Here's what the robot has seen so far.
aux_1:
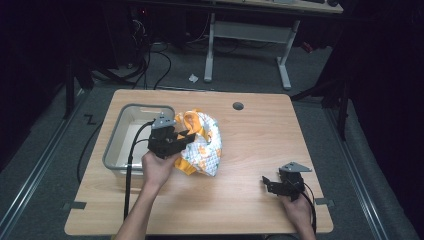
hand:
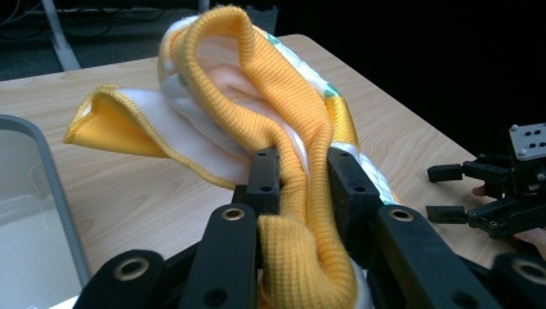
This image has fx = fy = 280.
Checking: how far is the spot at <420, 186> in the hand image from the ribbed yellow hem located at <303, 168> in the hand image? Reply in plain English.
About 33.7 centimeters apart.
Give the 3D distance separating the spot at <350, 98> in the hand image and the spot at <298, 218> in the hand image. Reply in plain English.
44.0 centimeters
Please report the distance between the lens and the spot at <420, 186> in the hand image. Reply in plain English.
It's roughly 38.2 centimeters from the lens.
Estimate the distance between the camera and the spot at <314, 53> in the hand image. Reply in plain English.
57.2 centimeters or so.
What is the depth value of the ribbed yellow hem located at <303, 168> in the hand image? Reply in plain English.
About 10.6 centimeters.
